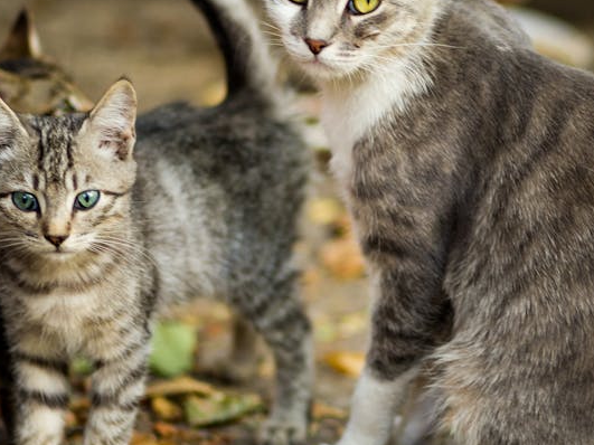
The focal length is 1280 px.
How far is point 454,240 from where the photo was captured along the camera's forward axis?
139 inches

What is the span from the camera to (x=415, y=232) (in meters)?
3.52

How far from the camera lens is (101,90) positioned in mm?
6200

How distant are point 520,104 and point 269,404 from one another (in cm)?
156

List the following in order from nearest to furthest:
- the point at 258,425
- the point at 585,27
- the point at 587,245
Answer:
the point at 587,245
the point at 258,425
the point at 585,27

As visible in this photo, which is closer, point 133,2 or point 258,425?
point 258,425

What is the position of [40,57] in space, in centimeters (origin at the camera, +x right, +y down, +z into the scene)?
(-87, -56, 443)

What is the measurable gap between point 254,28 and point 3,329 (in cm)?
129

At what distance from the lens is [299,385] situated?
13.8 feet

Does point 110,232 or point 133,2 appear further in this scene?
point 133,2

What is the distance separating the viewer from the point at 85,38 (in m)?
6.83

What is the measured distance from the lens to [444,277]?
353 centimetres

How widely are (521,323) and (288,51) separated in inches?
39.3

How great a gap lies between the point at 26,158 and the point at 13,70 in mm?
862

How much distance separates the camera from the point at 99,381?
3.64 metres

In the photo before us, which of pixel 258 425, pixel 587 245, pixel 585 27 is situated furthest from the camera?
pixel 585 27

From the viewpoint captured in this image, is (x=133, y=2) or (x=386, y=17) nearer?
(x=386, y=17)

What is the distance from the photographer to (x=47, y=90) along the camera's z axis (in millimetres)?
4158

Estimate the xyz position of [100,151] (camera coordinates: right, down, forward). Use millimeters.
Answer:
(-535, -194, 3534)

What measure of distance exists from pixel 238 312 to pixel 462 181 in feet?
3.45

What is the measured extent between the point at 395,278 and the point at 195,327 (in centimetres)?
174

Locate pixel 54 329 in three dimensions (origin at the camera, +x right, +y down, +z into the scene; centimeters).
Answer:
(-66, 29, 357)

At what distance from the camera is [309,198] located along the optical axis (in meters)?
4.36
